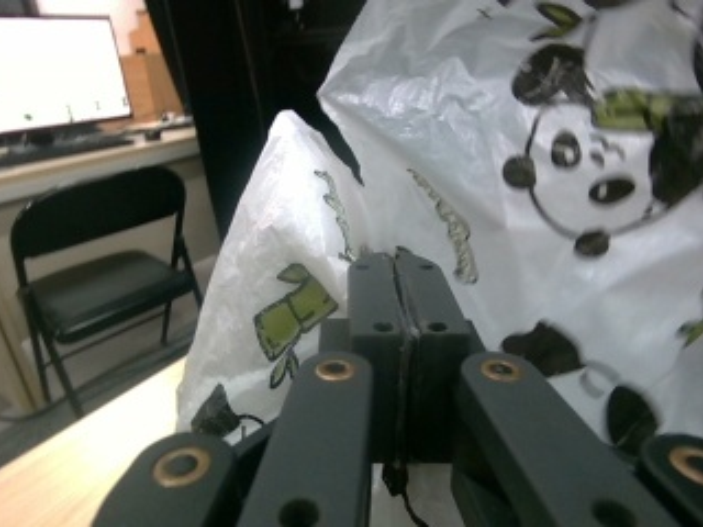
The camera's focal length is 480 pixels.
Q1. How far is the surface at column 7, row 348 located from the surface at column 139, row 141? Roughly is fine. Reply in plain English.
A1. Approximately 79 cm.

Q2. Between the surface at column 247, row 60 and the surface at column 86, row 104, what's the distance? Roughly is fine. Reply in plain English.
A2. The distance is about 64 cm.

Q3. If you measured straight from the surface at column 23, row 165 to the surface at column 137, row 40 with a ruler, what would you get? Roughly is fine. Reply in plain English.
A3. Around 271 cm.

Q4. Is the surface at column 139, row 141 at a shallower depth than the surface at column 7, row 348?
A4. No.

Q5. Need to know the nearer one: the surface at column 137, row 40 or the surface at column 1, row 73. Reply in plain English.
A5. Going with the surface at column 1, row 73.

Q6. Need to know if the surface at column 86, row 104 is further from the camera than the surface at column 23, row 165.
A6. Yes.

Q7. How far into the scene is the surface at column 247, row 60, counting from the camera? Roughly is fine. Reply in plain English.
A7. The depth is 147 cm.

